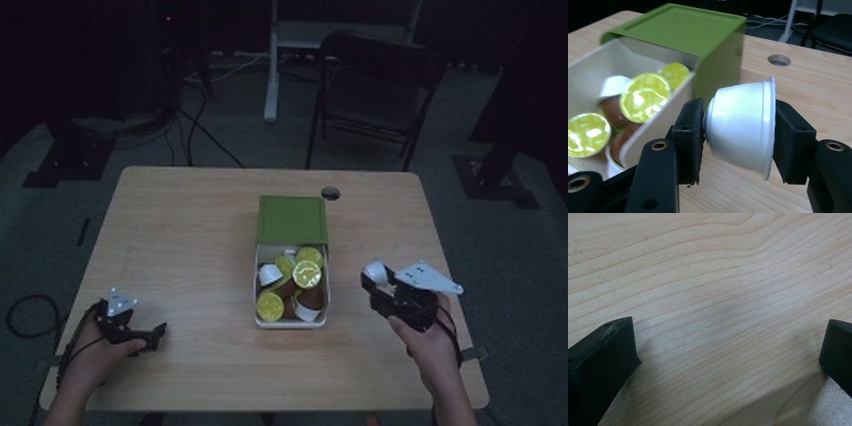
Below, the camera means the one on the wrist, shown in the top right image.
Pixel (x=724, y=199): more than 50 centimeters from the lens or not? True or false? false
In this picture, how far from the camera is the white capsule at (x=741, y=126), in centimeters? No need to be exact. approx. 8 centimeters
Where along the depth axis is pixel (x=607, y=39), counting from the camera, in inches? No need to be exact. approx. 10 inches
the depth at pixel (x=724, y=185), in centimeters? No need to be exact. approx. 23 centimeters
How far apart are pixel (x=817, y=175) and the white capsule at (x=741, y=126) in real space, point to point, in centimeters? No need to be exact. approx. 3 centimeters
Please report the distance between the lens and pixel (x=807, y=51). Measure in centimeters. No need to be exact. approx. 44 centimeters
